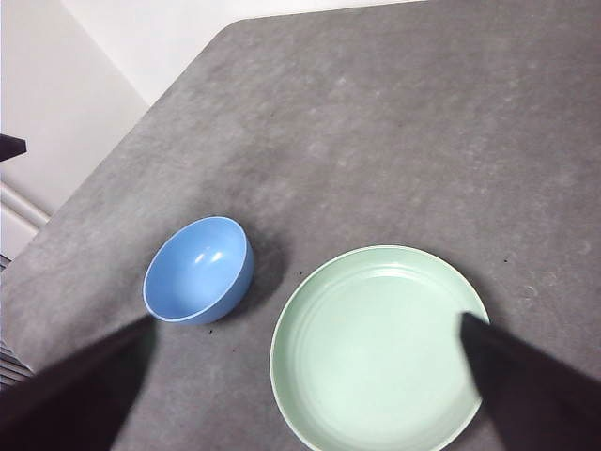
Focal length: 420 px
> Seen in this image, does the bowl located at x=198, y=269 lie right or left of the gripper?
Left.
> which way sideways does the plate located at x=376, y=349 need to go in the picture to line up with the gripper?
Left.
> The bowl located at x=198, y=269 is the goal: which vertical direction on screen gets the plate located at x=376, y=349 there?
Up.
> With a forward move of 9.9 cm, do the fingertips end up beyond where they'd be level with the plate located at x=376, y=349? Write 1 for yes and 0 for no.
0
